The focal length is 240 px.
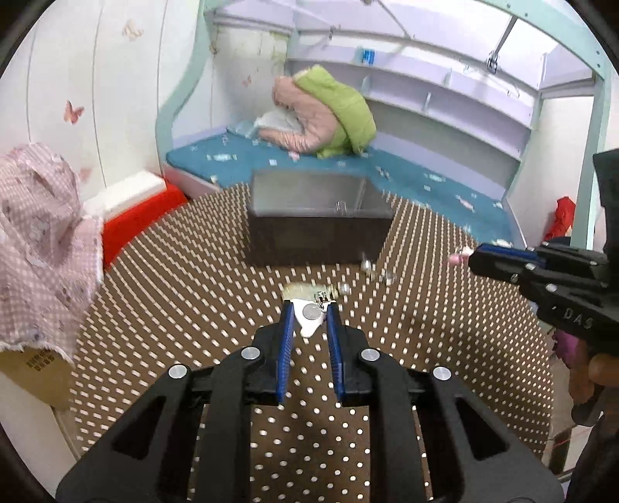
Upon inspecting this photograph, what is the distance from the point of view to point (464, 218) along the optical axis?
999 millimetres

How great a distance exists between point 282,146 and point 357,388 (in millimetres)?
1461

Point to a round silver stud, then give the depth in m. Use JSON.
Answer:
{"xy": [310, 315], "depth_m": 0.135}

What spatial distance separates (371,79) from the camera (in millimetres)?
1337

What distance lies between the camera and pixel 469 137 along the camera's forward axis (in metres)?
1.204

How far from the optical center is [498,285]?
0.260 metres

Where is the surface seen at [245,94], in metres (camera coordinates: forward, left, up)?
(1.454, 0.484, 1.152)

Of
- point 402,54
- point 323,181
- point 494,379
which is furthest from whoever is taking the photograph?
point 402,54

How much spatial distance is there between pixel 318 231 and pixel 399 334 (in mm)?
125

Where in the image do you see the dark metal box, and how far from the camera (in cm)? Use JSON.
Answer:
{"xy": [317, 226], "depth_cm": 22.5}

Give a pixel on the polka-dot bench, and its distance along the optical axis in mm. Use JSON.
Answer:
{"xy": [173, 294], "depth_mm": 200}

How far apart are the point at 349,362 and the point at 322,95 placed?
1436 mm

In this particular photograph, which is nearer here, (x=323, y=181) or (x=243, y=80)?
(x=323, y=181)

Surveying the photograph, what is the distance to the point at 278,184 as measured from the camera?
28.7cm

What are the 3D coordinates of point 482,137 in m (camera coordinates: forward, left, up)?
(1.111, -1.122, 0.727)

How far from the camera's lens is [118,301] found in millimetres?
177

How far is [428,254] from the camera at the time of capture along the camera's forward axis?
0.295 m

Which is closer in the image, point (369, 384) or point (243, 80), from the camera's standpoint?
point (369, 384)

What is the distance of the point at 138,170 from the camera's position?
1.086 metres

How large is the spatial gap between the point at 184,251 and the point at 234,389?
22.4cm
